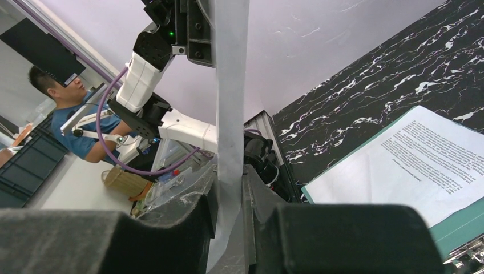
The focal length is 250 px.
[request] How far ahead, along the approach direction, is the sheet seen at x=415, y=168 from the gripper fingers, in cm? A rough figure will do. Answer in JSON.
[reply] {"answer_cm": 16}
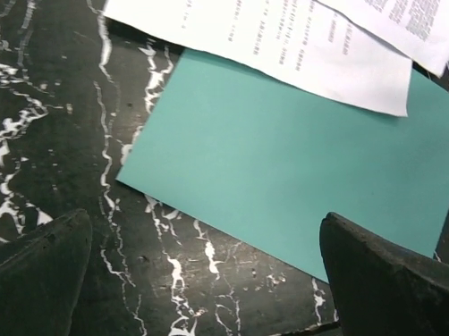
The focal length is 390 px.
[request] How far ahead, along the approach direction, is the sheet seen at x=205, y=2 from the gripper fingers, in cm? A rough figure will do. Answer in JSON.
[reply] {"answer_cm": 26}
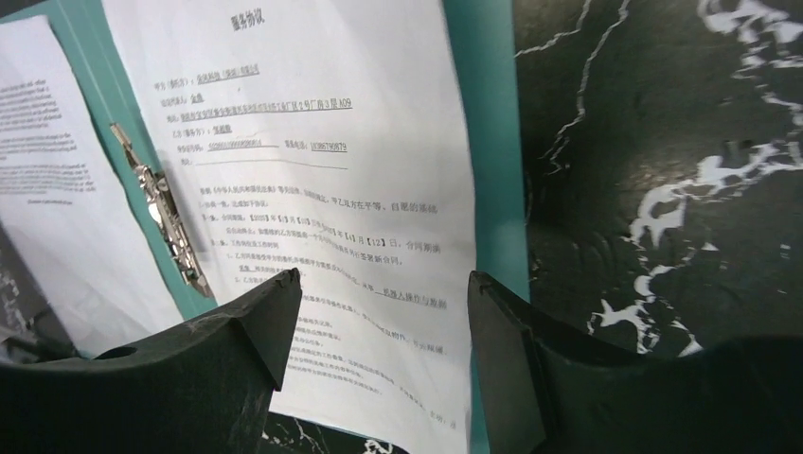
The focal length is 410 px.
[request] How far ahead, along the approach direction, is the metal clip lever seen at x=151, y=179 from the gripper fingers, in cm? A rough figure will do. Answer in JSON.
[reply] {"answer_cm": 11}
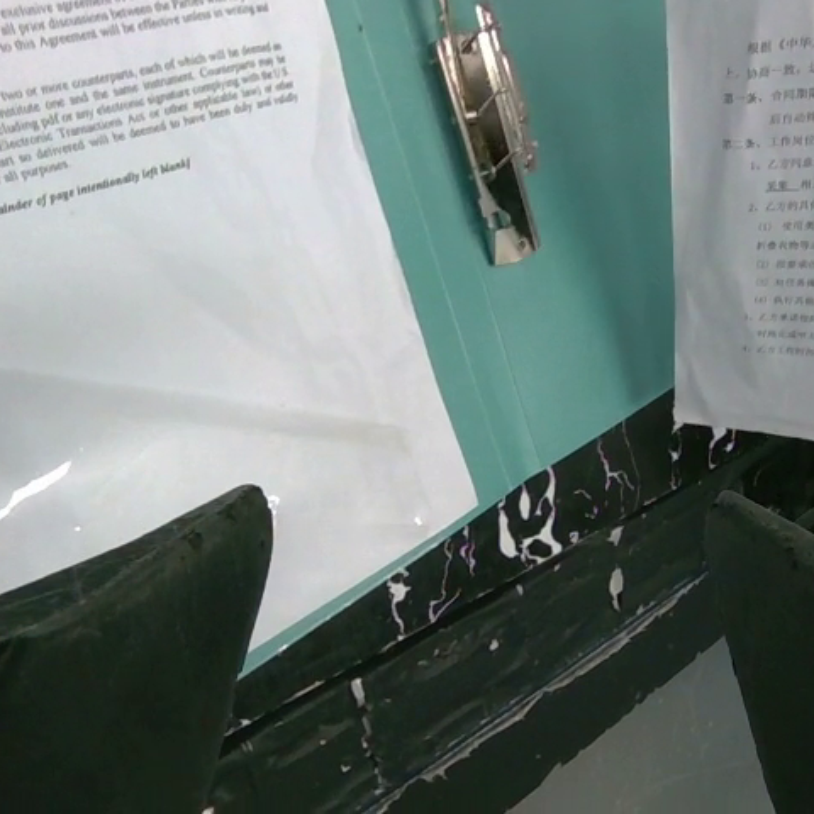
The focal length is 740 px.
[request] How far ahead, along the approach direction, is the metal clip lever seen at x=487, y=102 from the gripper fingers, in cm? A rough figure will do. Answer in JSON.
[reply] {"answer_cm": 22}
